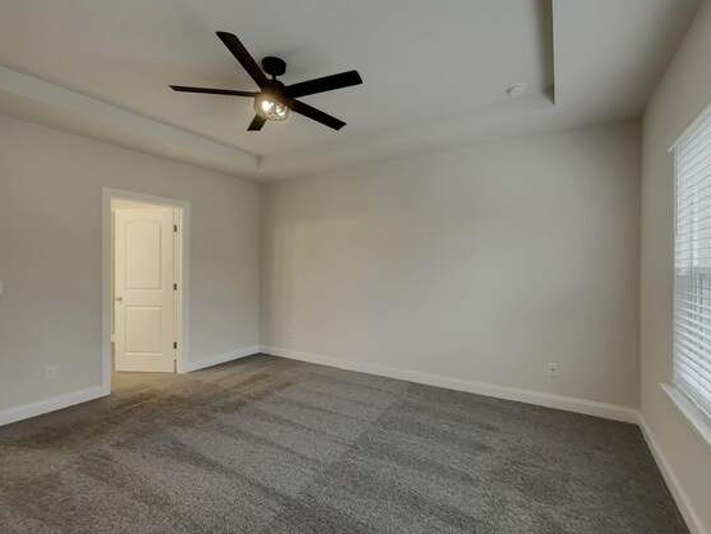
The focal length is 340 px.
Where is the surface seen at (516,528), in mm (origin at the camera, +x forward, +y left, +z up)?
(1787, -821, -1331)

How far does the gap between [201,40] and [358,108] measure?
1340mm

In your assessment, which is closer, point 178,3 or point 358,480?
point 178,3

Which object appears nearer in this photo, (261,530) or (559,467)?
(261,530)

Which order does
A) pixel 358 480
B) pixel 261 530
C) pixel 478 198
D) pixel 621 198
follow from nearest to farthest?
pixel 261 530, pixel 358 480, pixel 621 198, pixel 478 198

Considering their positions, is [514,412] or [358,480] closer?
[358,480]

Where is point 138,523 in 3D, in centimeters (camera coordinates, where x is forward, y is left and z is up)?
(180, 112, -131)

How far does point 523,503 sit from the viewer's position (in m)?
1.96

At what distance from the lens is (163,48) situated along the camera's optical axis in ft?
7.03

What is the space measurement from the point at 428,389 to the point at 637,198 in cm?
257

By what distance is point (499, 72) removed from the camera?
95.1 inches

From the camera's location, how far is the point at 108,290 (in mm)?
3513

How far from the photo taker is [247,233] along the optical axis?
4950mm

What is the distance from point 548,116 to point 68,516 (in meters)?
4.14

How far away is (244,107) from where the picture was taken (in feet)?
9.66

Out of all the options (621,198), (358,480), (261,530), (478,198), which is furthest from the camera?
(478,198)

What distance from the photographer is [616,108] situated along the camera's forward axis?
265cm

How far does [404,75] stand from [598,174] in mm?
1918

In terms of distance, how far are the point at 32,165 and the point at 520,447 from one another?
181 inches

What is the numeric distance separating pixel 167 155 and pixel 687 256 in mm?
4524

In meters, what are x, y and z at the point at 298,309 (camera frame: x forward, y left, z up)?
(4.77, 0.78, -0.58)

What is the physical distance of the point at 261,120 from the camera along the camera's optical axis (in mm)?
2506

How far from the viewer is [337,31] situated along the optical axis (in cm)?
199
